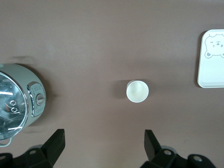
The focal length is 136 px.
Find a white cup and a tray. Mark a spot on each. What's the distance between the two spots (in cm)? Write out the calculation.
White cup: pixel (137, 91), depth ≈ 54.7 cm
Tray: pixel (212, 70), depth ≈ 53.3 cm
Difference in the image plane ≈ 30.8 cm
Depth difference = 54.7 − 53.3 = 1.4 cm
Distance = √(difference in the image plane² + depth difference²) = √(30.8² + 1.4²) = 30.8 cm
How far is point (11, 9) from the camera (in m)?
0.485
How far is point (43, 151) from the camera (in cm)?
11.3
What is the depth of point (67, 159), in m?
0.611
